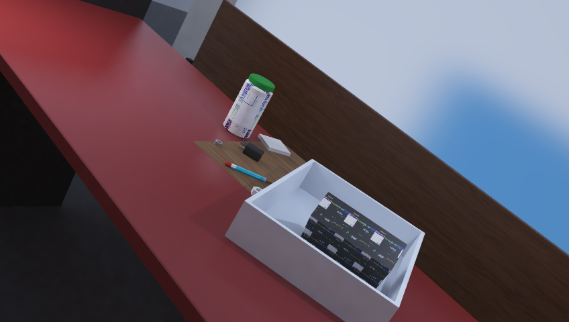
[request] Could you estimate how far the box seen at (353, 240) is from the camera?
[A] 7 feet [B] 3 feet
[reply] B
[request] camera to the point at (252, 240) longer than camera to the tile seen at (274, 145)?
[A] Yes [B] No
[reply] B
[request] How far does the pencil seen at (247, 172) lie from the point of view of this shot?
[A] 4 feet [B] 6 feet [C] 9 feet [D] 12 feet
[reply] A
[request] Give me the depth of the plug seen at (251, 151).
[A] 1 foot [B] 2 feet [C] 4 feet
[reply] C
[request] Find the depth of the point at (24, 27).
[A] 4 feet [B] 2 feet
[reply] A
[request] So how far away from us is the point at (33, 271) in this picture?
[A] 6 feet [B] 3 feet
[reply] A
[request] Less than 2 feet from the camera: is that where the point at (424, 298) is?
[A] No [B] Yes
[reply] A
